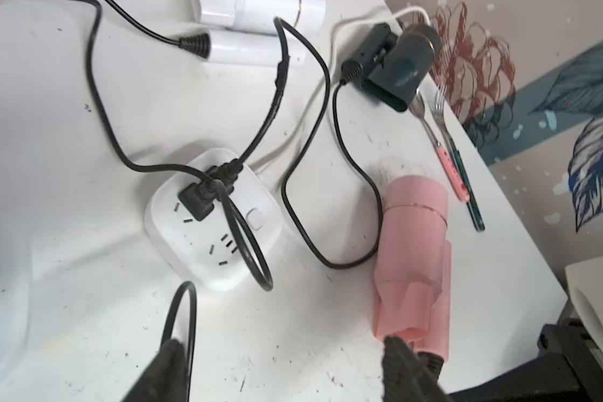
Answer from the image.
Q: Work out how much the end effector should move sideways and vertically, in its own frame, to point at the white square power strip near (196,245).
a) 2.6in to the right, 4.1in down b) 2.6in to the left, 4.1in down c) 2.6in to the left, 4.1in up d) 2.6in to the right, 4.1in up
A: b
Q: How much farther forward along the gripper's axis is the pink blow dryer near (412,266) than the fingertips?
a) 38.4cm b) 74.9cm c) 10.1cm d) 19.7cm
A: d
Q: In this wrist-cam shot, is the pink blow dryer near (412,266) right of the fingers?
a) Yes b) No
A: a
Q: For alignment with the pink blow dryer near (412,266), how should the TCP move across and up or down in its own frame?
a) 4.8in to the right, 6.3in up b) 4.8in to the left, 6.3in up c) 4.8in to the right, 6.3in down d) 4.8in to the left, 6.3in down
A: c
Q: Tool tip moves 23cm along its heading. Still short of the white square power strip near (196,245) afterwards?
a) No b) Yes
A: a
